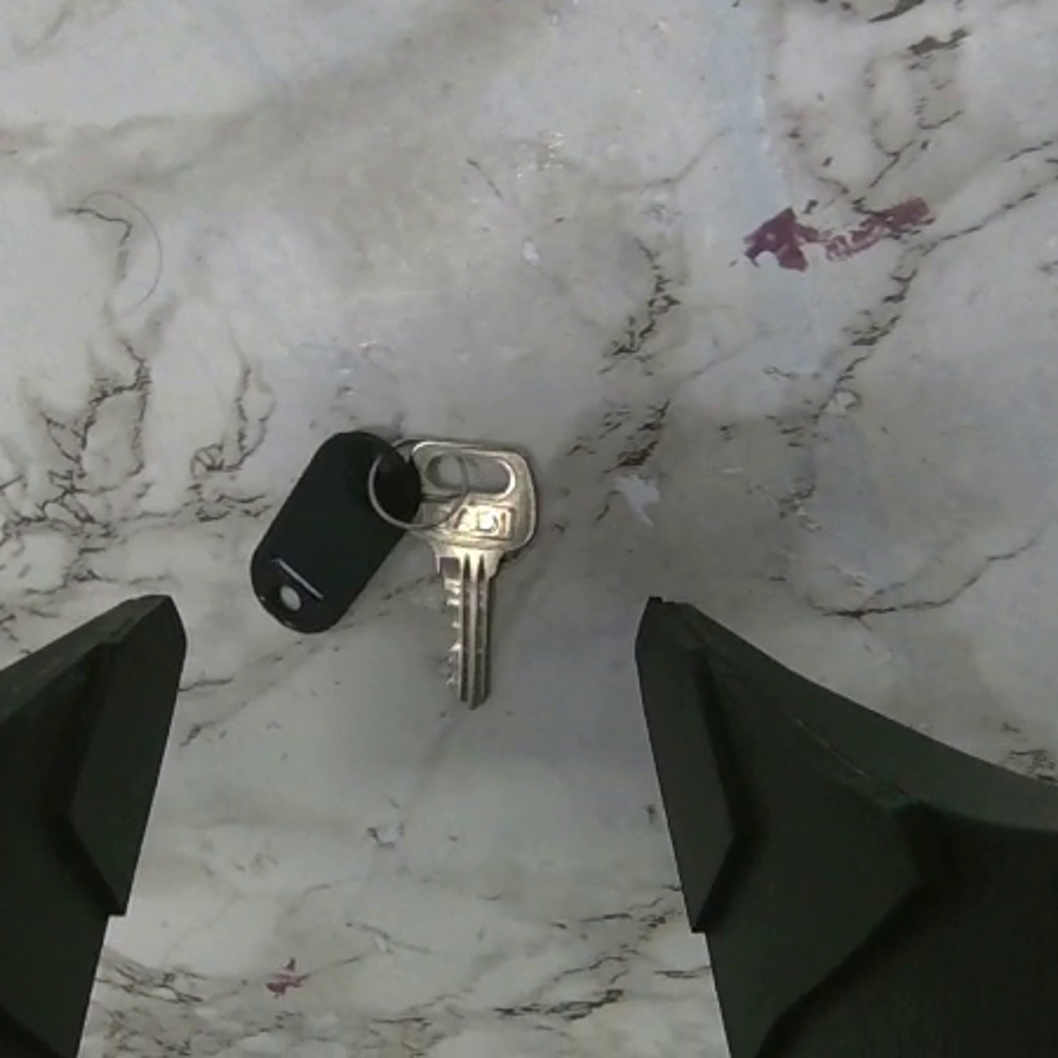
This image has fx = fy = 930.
From the silver key at 485,527 to the black tag at 325,546: what is the 3D move in camera-relative left/right, up/down and forward/back? I need it in metres. Round it. Answer: left: 0.03, down: 0.00, forward: 0.01
With the gripper camera view in mind, would the black tag be wider than 0.009 metres? Write 1 for yes and 0 for no. Answer: 1
